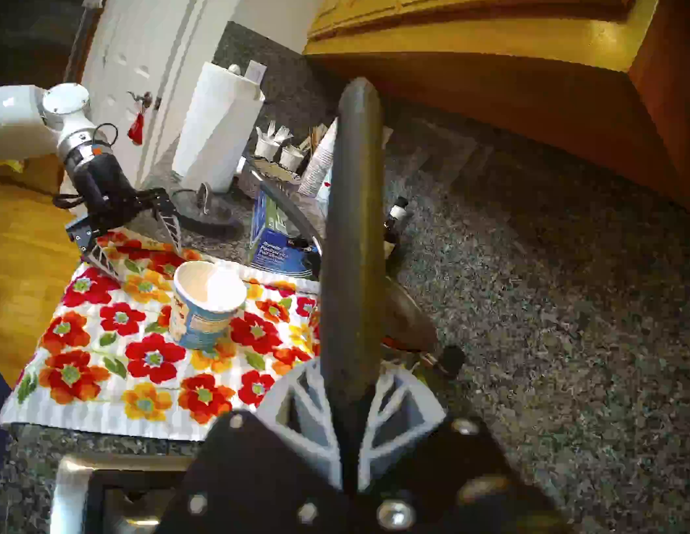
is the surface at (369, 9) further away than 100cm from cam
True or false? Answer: False
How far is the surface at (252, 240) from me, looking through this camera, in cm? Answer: Roughly 64.4cm
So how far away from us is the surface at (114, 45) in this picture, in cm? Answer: Roughly 138.5cm
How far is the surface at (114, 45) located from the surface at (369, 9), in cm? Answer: Roughly 159.7cm
